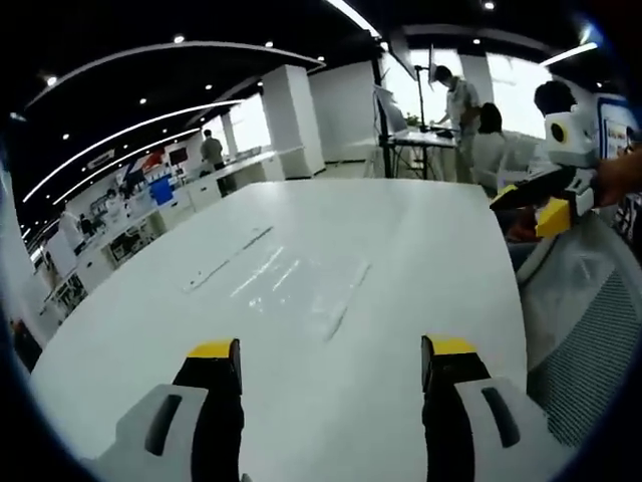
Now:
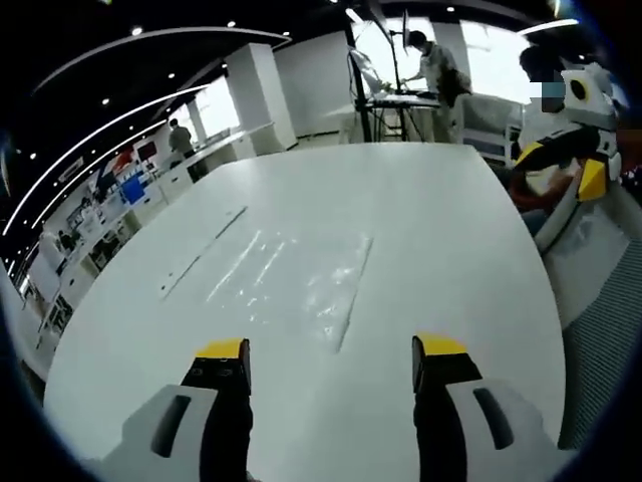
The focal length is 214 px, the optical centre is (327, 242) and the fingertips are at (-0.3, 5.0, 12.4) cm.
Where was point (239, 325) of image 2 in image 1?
[247, 325]
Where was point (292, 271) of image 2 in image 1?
[303, 284]
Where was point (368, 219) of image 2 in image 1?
[375, 248]
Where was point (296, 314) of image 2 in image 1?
[300, 317]
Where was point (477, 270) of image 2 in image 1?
[456, 294]
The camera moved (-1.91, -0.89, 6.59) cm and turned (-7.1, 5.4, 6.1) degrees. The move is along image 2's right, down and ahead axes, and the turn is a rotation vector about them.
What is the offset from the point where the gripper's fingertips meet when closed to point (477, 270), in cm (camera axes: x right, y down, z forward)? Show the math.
Match in image 1: (456, 294)
Lens distortion: too large to triangulate
Depth by eye ≈ 21.1 cm
Right of the camera ≈ 18.3 cm
Down from the camera ≈ 3.5 cm
From the fingertips = (right, down, depth) − fingertips = (18.3, 3.5, 21.1) − (-0.3, 5.0, 12.4) = (18.6, -1.5, 8.7) cm
Is that point where the fingertips would close? no
